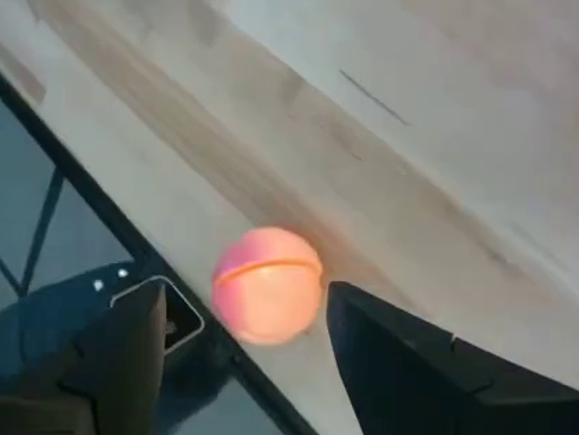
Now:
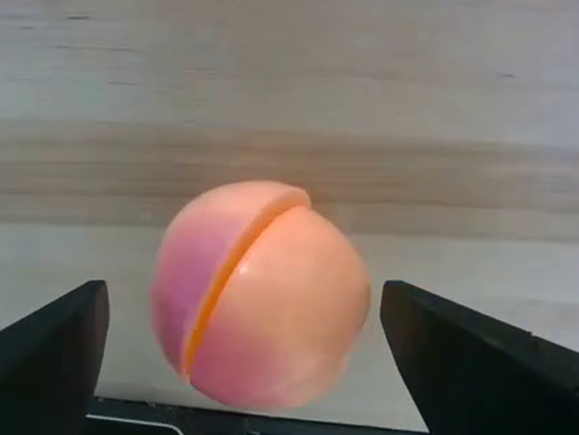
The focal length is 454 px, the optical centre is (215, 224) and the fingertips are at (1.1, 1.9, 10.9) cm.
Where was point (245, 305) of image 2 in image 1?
[251, 287]
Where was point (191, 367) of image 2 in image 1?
[216, 290]
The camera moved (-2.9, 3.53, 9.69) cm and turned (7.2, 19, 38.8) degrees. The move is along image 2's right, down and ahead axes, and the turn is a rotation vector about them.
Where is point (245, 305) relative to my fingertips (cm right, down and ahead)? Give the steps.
In image 1: (251, 287)
Lens distortion: small
Without the rotation = (251, 287) rotated by (-7.2, -19, -38.8) degrees = (161, 356)
Disparity in x = 161 - 245 = -84 px
Pixels from centre = 161 - 215 = -54 px
Depth = (focal length · move right - pixels from centre · move ahead) / disparity = (454 · (-2.9) - (-54) · 9.69) / (-84) = (-1316.6 - (-523.26)) / (-84) = -793.34 / (-84) = 9.4 cm
Right of the camera = (x - centre x) · depth / focal length = (245 - 215) · 9.4 / 454 = 0.6 cm
Down from the camera = (y - centre y) · depth / focal length = (305 - 224) · 9.4 / 454 = 1.7 cm
From the fingertips = (right, down, depth) - fingertips = (0.6, 1.7, 9.4) - (1.1, 1.9, 10.9) = (-0.5, -0.2, -1.5) cm
Is that point where the fingertips would close? yes
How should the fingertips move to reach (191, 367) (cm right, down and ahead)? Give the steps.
In image 1: (216, 290)
Lens distortion: small
Without the rotation = (216, 290) rotated by (-7.2, -19, -38.8) degrees = (135, 384)
Disparity in x = 135 - 191 = -56 px
Pixels from centre = 135 - 215 = -80 px
Depth = (focal length · move right - pixels from centre · move ahead) / disparity = (454 · (-2.9) - (-80) · 9.69) / (-56) = (-1316.6 - (-775.2)) / (-56) = -541.4 / (-56) = 9.7 cm
Right of the camera = (x - centre x) · depth / focal length = (191 - 215) · 9.7 / 454 = -0.5 cm
Down from the camera = (y - centre y) · depth / focal length = (367 - 224) · 9.7 / 454 = 3.1 cm
From the fingertips = (right, down, depth) - fingertips = (-0.5, 3.1, 9.7) - (1.1, 1.9, 10.9) = (-1.6, 1.2, -1.2) cm
Is that point where the fingertips would close? yes
